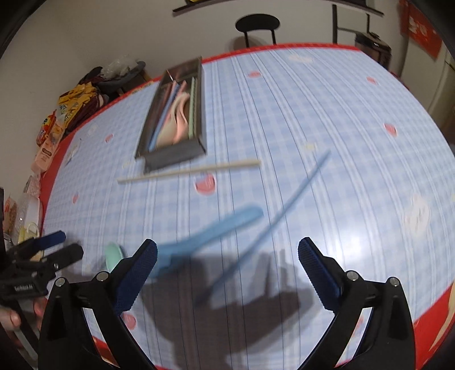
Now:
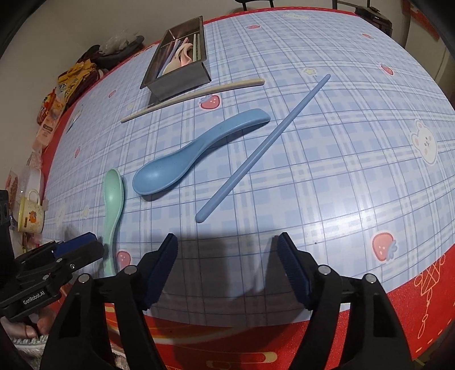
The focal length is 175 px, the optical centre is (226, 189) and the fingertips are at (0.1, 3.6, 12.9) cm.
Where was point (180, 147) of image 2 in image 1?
[176, 236]
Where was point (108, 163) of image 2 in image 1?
[107, 227]
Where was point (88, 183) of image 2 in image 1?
[88, 239]
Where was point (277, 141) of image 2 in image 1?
[267, 240]
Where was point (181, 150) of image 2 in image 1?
[177, 244]
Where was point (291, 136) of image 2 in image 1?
[282, 235]
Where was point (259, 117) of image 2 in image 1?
[252, 216]
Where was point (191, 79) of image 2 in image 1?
[186, 153]
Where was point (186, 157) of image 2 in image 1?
[182, 252]
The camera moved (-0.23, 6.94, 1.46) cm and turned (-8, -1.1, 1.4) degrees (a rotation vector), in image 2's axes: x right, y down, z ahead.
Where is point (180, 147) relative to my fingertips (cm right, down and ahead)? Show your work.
In image 1: (176, 236)
Lens distortion: small
Without the rotation = (176, 236) rotated by (8, 1.1, -1.4) degrees = (182, 212)
Shift in y = 212 - 147 = 65 px
Pixels from centre = 212 - 189 = 23 px
Depth = (focal length * move down - pixels from centre * move ahead) / shift = (175 * 6.94 - 23 * 1.46) / 65 = (1214.5 - 33.58) / 65 = 1180.92 / 65 = 18.2 cm
Right of the camera ≈ -5.0 cm
Down from the camera ≈ -4.6 cm
From the fingertips = (right, down, depth) - fingertips = (-5.0, -4.6, 18.2) - (0.1, 3.6, 12.9) = (-5.1, -8.2, 5.3) cm
Between the fingers? no
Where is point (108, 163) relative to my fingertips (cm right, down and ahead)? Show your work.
In image 1: (107, 227)
Lens distortion: too large to triangulate
Depth ≈ 21.7 cm
Right of the camera ≈ -17.7 cm
Down from the camera ≈ -3.9 cm
From the fingertips = (right, down, depth) - fingertips = (-17.7, -3.9, 21.7) - (0.1, 3.6, 12.9) = (-17.8, -7.5, 8.8) cm
Between the fingers? no
